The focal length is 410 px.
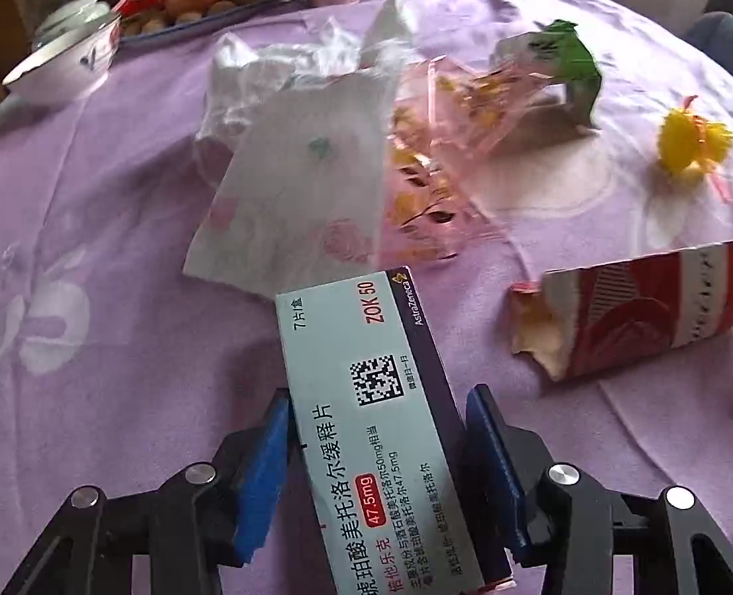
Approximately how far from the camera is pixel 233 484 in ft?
0.25

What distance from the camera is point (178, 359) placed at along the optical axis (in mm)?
140

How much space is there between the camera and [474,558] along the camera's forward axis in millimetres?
84

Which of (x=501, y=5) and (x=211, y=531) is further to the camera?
(x=501, y=5)

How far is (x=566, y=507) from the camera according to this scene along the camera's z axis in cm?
6.6

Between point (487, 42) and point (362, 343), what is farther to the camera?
point (487, 42)

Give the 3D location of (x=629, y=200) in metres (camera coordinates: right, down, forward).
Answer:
(0.140, -0.052, 0.181)

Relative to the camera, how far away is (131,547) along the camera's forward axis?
63 millimetres

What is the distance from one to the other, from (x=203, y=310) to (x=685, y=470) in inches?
7.62

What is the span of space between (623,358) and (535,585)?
0.08 metres

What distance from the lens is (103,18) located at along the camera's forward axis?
0.32 meters

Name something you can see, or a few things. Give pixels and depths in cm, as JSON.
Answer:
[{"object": "purple cloth", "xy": [50, 239], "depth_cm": 18.6}, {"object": "pink plastic wrapper", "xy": [436, 160], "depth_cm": 13.9}, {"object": "flattened red carton", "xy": [640, 320], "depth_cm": 11.9}, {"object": "yellow pompom", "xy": [694, 140], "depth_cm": 17.2}, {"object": "white paper bag", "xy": [289, 199], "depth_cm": 15.1}, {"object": "green carton", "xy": [561, 61], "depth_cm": 17.9}]

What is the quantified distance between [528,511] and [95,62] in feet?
1.54

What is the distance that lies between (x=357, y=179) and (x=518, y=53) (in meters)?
0.15

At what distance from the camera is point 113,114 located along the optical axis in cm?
26.7

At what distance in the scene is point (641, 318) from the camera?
0.12 meters

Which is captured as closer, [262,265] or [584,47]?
[262,265]

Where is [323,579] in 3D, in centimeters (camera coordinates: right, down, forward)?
(-1.3, 8.0, 9.5)
